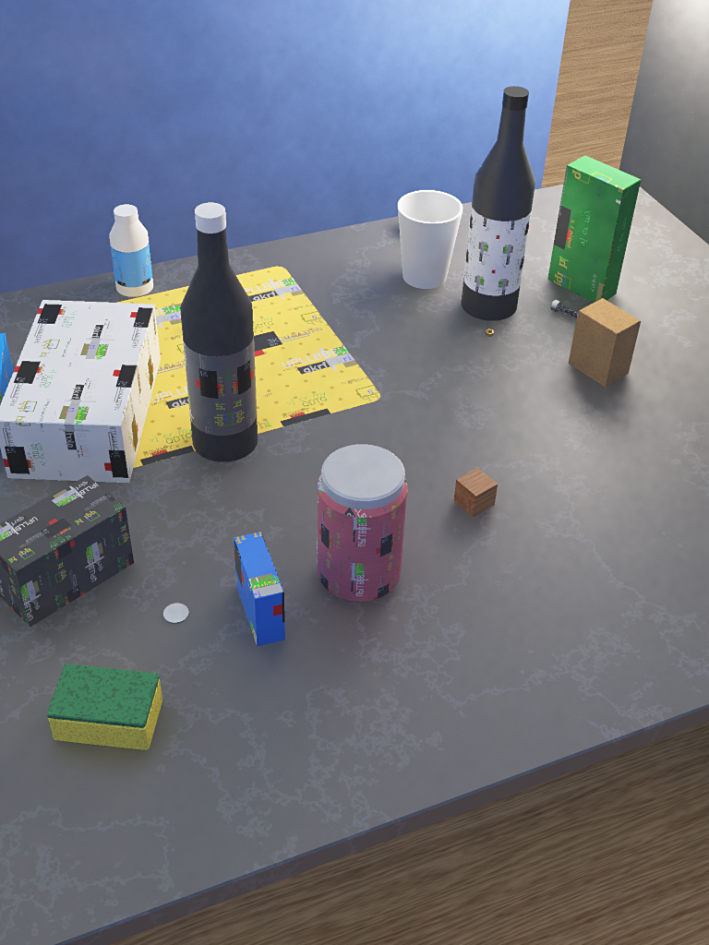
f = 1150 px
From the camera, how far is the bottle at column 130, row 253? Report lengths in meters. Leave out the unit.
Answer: 1.50
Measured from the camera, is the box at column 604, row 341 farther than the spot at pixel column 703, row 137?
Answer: No
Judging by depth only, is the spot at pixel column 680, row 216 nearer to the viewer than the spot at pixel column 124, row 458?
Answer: No
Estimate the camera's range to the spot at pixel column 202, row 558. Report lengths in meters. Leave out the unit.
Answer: 1.20
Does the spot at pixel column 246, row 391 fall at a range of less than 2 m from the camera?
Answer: Yes
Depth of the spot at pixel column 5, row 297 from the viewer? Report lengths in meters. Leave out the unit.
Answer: 1.53
